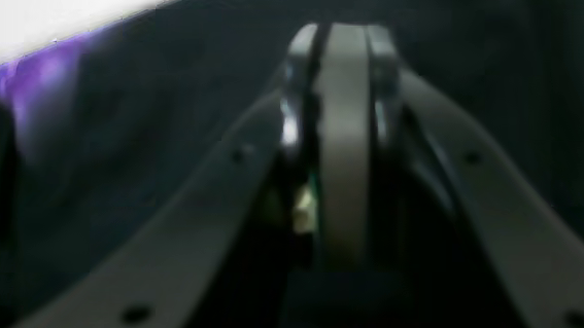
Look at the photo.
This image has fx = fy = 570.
In the real scene, point column 358, row 98 and point column 131, row 11 are separated by 18 centimetres, point to point.
For point column 131, row 11 versus point column 423, row 17, the deeper object is point column 131, row 11.
Along the camera's viewing axis, point column 508, row 214 is 7 centimetres out.
The 3D distance between point column 412, row 147 and point column 235, row 204 comes to 3 centimetres.
Point column 116, row 58 has a depth from the camera of 24 centimetres.
Looking through the camera, point column 358, row 98 is about 10 centimetres away.
